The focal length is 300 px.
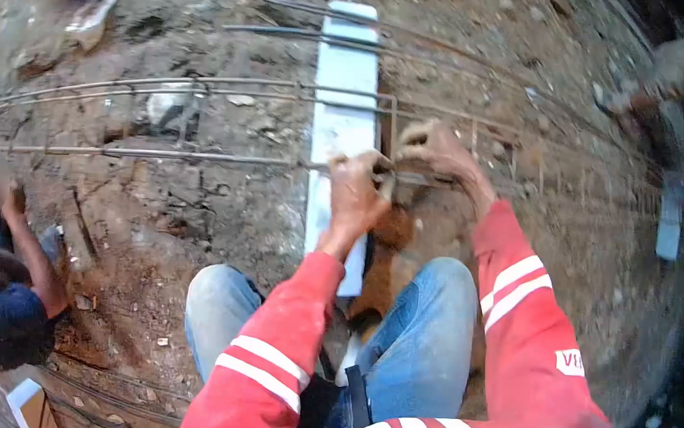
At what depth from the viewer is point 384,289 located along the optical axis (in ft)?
2.651

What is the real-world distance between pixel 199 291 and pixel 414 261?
583 millimetres

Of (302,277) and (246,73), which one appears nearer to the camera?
(302,277)

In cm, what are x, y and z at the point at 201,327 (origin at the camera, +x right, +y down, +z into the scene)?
(-21.1, 17.7, 39.1)

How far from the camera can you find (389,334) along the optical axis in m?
0.577

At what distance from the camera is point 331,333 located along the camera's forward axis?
0.819 metres

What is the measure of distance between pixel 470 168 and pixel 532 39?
95.6 centimetres

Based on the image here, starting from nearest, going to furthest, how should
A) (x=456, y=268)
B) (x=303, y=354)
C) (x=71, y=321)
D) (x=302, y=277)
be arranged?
(x=303, y=354), (x=302, y=277), (x=456, y=268), (x=71, y=321)

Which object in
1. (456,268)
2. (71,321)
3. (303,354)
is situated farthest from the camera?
(71,321)

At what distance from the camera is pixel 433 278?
1.697ft

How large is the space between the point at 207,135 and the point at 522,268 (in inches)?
28.35

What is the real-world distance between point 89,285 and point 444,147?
1.021 meters

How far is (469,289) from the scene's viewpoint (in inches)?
19.43

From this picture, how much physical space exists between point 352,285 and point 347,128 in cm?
29.2

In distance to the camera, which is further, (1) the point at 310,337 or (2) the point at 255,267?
(2) the point at 255,267

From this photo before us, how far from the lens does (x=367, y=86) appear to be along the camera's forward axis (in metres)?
0.529

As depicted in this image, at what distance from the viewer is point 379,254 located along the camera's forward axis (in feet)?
2.586

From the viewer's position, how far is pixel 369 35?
531 mm

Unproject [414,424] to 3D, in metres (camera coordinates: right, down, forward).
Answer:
(0.082, 0.218, 0.243)

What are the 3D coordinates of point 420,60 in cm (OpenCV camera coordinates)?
(24.0, -44.3, 75.5)

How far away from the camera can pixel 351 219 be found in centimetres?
41.4

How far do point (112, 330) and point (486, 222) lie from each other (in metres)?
1.033
